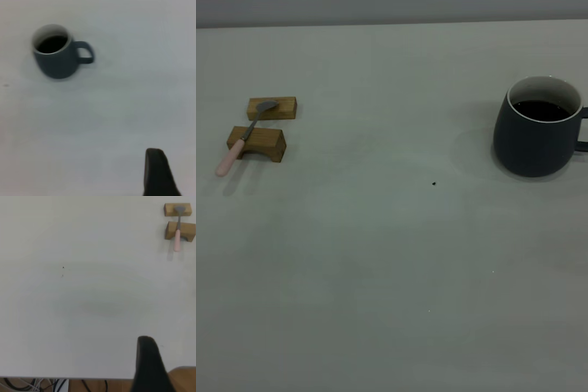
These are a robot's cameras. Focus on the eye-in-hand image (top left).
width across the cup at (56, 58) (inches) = 3.5
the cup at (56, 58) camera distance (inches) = 20.0
